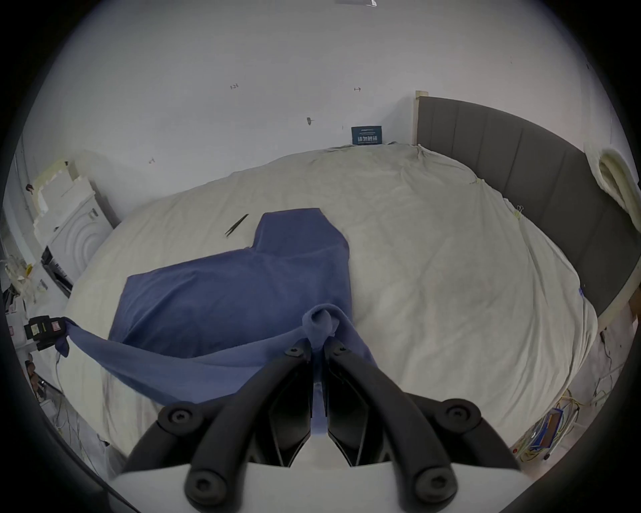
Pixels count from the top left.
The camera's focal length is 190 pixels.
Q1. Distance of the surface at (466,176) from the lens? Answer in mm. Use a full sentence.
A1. The depth of the surface at (466,176) is 471 millimeters.

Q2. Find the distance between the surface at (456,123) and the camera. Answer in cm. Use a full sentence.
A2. In this image, the depth of the surface at (456,123) is roughly 48.6 centimeters.

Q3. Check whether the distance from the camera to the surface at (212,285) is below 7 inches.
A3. no

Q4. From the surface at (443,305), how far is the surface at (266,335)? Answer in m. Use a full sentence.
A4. Measured point to point, the surface at (443,305) and the surface at (266,335) are 0.260 meters apart.

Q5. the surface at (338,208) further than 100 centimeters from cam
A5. no

